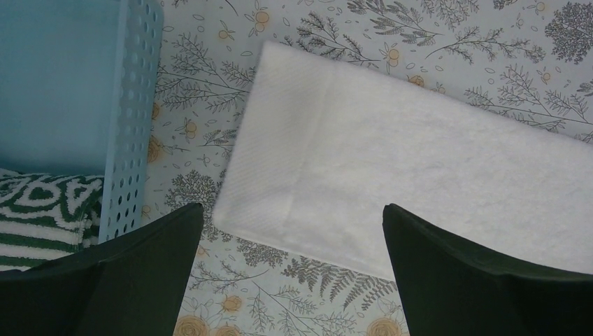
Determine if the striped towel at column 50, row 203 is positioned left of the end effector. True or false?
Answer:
true
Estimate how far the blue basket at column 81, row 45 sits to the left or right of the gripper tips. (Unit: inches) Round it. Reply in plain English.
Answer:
The lateral move that lines the hand up with the blue basket at column 81, row 45 is 8 in to the left.
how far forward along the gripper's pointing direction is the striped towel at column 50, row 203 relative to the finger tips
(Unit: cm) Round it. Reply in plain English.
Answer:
In the gripper's forward direction, the gap from the tips to the striped towel at column 50, row 203 measures 5 cm.
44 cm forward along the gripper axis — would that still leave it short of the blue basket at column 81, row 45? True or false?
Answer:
false
